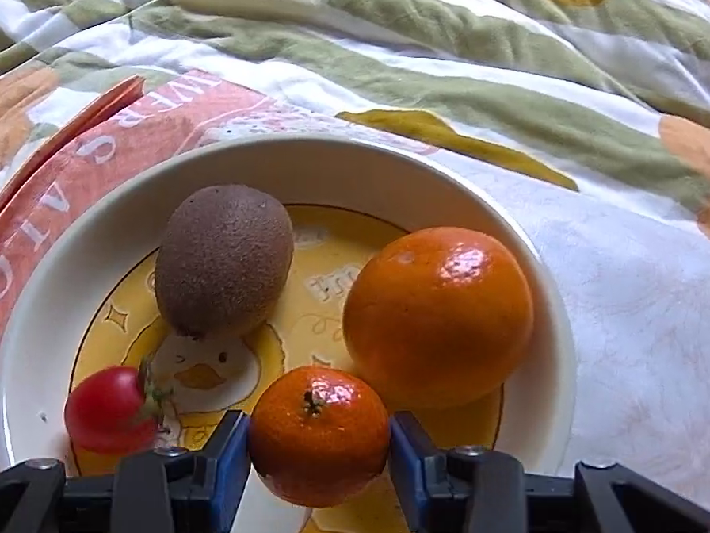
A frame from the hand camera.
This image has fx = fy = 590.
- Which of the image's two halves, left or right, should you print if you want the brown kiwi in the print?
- left
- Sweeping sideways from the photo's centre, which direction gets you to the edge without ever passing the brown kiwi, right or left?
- right
